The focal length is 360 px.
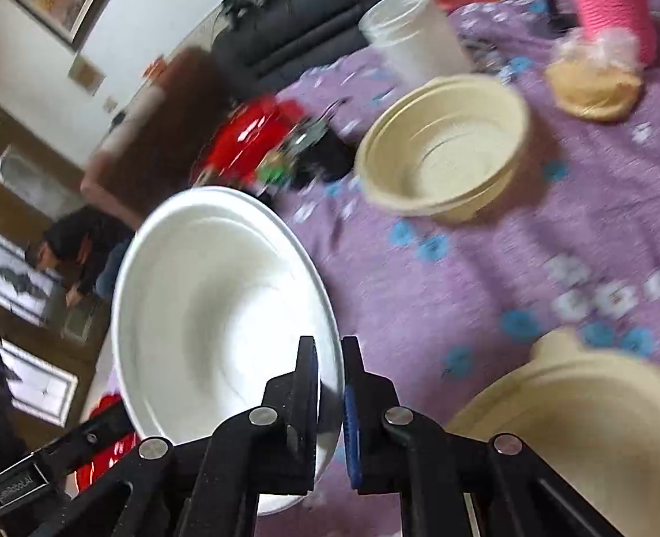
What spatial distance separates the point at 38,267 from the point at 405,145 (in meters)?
2.291

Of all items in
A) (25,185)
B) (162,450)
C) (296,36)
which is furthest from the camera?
(25,185)

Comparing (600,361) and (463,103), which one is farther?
(463,103)

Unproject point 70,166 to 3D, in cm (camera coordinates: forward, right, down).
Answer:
(265.9, -251.7, -96.5)

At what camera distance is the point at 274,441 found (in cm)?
7.5

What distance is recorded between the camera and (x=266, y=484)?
0.217ft

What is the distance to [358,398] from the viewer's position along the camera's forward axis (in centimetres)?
8.7

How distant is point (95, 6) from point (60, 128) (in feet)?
4.987

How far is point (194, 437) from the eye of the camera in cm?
15.2

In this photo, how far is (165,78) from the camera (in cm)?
141.6

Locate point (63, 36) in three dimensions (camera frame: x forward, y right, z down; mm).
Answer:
(1469, -1779, -1530)

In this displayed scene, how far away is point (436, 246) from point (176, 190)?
148.1 centimetres

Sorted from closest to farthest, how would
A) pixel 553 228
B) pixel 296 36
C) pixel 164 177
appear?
pixel 553 228, pixel 296 36, pixel 164 177

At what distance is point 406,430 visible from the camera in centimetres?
7.2

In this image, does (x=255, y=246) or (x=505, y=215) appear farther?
(x=505, y=215)

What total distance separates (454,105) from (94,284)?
2251mm

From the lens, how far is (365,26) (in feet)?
1.009

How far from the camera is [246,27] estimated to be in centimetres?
127.2

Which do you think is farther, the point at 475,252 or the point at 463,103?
the point at 463,103

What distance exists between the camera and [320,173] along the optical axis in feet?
1.245

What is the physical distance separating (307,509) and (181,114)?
170.2 centimetres

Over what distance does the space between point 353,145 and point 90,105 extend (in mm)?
2784

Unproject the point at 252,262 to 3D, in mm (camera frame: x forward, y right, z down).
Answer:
(160, -35, -3)
